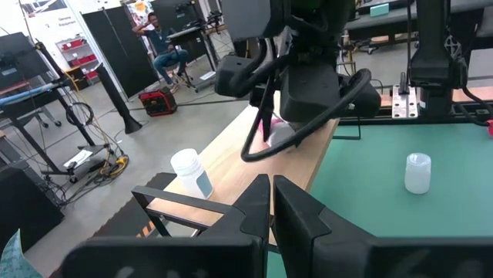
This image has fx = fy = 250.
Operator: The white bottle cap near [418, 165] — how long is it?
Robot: approx. 66 millimeters
